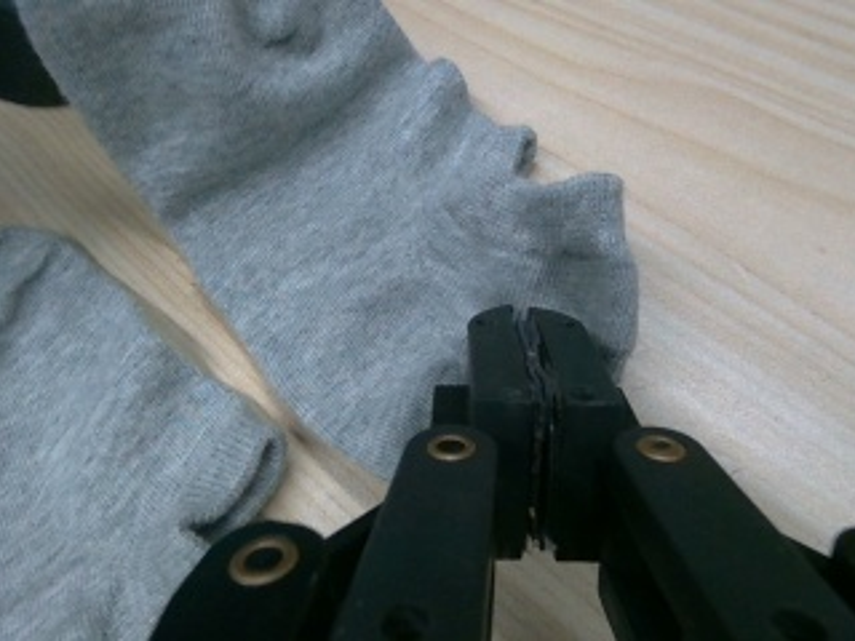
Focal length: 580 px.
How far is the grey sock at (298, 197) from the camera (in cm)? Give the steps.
True size ≈ 7.1 cm
Opposite edges: (197, 271), (462, 81)
Size in pixels = √((462 − 197)² + (271 − 81)²) = 326 px
Distance = focal length × true size ÷ size in pixels = 580 × 7.1 ÷ 326 = 12.6 cm
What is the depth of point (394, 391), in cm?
9.8
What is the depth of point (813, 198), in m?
0.127
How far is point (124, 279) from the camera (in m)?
0.140
